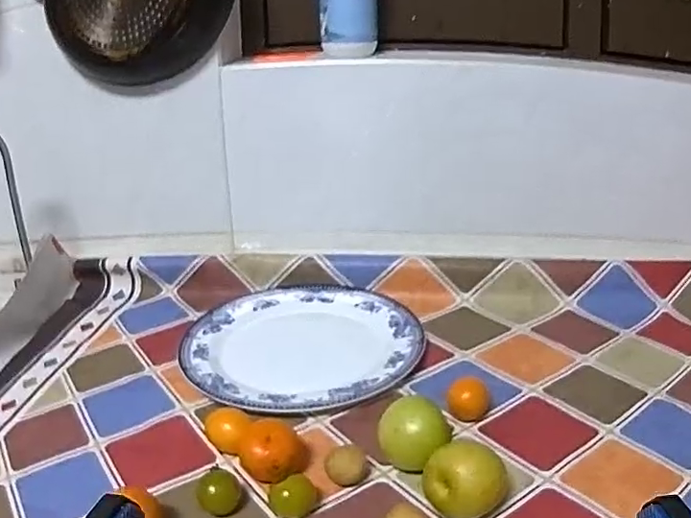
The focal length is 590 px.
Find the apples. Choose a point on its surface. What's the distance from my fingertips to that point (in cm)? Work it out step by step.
Where the fingertips would meet: at (396, 484), depth ~ 12.9 cm
Apples: at (462, 479), depth ~ 32.9 cm
Ahead = object depth - fingertip depth = 32.9 - 12.9 = 20.0 cm
Right of the fingertips ~ 3.9 cm
Down from the fingertips ~ 5.4 cm
Distance = sqrt(ahead**2 + right**2 + down**2) = sqrt(20.0**2 + 3.9**2 + 5.4**2) = 21.1 cm
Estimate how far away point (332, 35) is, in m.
0.552
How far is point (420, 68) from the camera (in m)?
0.553
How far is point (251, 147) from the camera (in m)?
0.598
